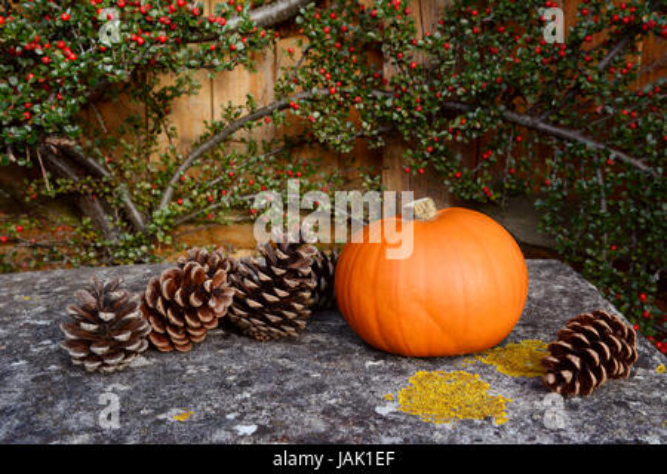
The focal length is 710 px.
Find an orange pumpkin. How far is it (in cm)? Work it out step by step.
Position in the image: (435, 286)
Edge pixels: (337, 299), (526, 273)
Apparent span = √((526 − 337)² + (299 − 273)²) = 191 px
Actual span ≈ 16.0 cm
Depth = focal length × actual span ÷ apparent span = 710 × 16.0 ÷ 191 = 59.5 cm
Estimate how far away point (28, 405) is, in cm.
52.0
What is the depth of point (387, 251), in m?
0.604
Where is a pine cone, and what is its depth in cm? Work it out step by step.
Position in the image: (187, 299)
Edge pixels: (154, 345), (221, 254)
Apparent span = √((221 − 154)² + (345 − 254)²) = 113 px
Actual span ≈ 9.8 cm
Depth = focal length × actual span ÷ apparent span = 710 × 9.8 ÷ 113 = 61.6 cm
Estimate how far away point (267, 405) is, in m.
0.517
